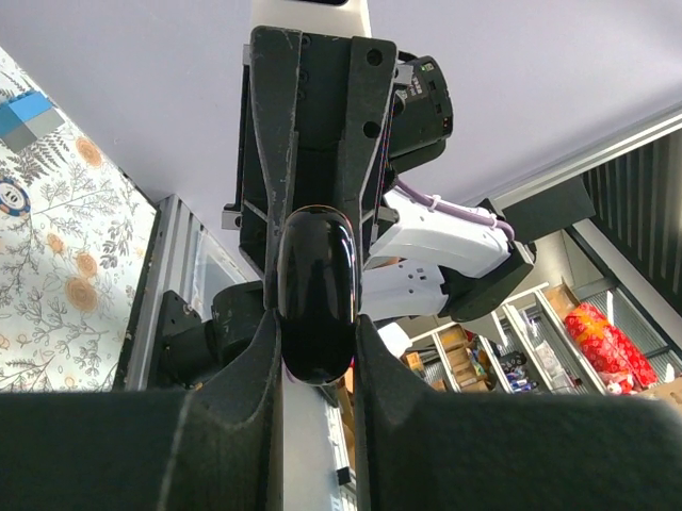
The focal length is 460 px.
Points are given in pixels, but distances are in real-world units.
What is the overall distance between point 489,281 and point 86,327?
0.415m

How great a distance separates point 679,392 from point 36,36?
4.055m

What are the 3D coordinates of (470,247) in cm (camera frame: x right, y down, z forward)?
(12.7, -0.8, 45.3)

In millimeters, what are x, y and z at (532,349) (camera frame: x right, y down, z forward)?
(1640, 811, 3943)

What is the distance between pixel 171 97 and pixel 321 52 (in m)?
0.508

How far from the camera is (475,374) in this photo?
4.042 meters

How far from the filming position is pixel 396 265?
1.720 feet

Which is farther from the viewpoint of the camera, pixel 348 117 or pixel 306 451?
pixel 306 451

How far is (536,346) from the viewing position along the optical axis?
156.57 inches

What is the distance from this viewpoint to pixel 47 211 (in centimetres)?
46.0

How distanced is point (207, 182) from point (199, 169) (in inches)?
1.04

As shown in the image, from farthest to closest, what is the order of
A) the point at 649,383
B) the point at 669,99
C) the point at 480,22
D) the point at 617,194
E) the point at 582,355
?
the point at 617,194 > the point at 582,355 > the point at 649,383 > the point at 669,99 > the point at 480,22

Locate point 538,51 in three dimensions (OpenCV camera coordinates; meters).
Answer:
(0.297, -0.306, 0.693)

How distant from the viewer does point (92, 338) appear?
439mm

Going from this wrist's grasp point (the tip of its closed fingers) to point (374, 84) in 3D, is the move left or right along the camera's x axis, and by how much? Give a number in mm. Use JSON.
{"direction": "right", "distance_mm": 20}

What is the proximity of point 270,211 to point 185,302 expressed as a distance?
1.644 feet

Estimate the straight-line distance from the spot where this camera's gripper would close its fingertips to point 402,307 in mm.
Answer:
378

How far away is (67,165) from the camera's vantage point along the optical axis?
0.521 metres

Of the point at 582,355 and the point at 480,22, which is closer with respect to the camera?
the point at 480,22

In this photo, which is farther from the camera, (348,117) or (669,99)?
(669,99)

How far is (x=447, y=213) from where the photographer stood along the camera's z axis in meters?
0.439

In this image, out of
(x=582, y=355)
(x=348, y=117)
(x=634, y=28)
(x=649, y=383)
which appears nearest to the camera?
(x=348, y=117)

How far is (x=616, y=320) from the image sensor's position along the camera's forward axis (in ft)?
13.320

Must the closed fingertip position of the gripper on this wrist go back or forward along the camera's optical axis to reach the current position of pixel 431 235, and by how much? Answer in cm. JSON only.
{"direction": "forward", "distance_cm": 26.6}

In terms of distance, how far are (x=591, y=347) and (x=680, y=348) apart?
0.757 meters

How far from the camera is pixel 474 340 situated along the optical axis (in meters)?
4.213

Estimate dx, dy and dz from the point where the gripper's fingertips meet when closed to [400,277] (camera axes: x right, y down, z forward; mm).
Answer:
(72, 4, 369)
